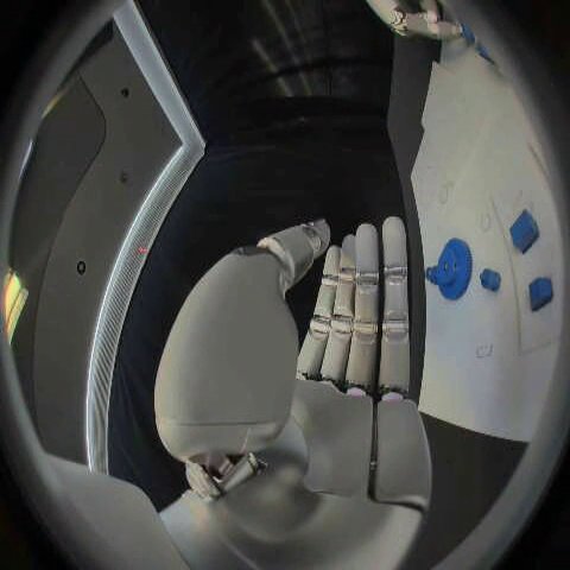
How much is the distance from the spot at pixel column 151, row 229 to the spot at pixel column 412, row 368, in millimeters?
1455 millimeters.

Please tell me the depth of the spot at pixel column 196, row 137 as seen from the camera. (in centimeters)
89.2 centimeters.

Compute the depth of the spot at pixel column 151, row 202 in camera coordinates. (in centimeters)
87.0 centimeters.

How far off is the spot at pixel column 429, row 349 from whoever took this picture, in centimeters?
17.4 centimeters.

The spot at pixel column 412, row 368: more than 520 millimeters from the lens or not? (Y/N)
N.

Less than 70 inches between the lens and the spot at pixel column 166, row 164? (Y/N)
Y.

